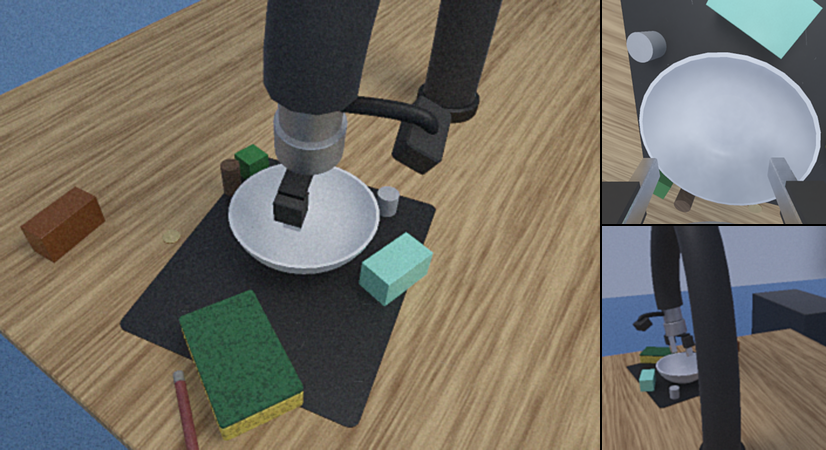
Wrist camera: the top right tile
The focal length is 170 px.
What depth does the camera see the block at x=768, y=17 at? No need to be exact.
12cm, roughly.
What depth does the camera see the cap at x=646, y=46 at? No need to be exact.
15cm, roughly.
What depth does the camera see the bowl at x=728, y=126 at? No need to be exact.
20cm, roughly.
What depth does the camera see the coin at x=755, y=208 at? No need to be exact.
25cm, roughly.
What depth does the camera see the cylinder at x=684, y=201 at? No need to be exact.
21cm, roughly.
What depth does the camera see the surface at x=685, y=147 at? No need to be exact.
21cm, roughly.
